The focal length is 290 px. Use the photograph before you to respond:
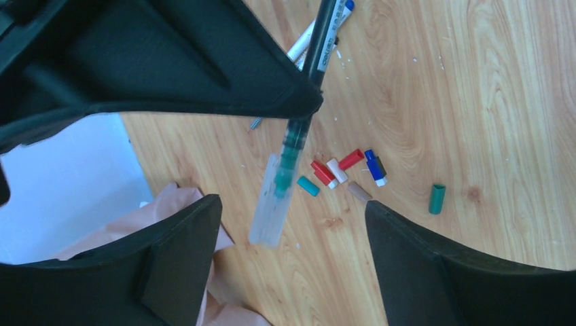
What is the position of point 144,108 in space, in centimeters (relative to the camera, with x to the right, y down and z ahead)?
(-5.1, -2.0, 9.9)

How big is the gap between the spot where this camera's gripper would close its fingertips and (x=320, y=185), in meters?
0.234

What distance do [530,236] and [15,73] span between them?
0.367 m

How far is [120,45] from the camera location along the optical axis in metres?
0.096

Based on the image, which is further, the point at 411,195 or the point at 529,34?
the point at 411,195

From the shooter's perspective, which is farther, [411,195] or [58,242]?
[58,242]

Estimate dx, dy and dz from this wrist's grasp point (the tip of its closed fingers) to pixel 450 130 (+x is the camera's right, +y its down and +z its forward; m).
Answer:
(0.151, -0.053, 0.129)

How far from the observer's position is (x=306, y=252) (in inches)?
17.08

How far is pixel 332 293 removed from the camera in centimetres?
43.2

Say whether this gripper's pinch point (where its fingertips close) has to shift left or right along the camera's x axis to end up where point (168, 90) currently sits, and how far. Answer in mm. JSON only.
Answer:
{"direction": "left", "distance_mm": 44}

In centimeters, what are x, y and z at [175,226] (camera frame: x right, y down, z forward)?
(-4.0, 2.1, 9.9)

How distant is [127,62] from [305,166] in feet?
0.978

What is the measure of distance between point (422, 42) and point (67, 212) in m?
0.638

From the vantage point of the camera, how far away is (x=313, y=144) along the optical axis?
36.7cm

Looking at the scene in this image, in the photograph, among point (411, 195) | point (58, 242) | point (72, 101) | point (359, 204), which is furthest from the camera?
point (58, 242)

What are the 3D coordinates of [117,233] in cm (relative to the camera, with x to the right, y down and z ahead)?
(-25.5, 9.8, 42.1)

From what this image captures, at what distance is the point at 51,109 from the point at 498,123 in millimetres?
307

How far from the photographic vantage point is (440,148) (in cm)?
28.9

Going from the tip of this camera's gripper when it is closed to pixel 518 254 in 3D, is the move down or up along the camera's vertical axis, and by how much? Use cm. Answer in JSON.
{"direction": "down", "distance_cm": 6.7}

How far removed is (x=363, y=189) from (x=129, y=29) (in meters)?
0.297

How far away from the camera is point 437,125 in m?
0.284

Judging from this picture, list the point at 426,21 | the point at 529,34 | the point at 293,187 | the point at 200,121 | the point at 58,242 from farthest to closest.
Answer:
the point at 58,242 > the point at 200,121 > the point at 426,21 > the point at 529,34 > the point at 293,187

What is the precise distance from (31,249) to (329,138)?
54.0 centimetres

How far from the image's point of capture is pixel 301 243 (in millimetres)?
434

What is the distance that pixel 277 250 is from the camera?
0.466 metres

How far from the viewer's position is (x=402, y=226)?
10.2 cm
